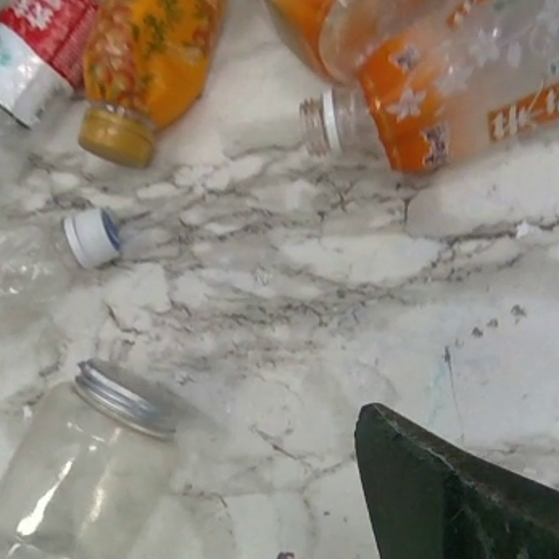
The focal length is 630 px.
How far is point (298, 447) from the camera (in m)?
0.305
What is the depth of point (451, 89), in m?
0.252
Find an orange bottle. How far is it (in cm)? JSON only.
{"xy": [153, 29], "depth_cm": 32.1}
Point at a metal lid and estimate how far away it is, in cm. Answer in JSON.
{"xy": [128, 401], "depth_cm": 27.8}
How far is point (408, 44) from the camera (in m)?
0.278
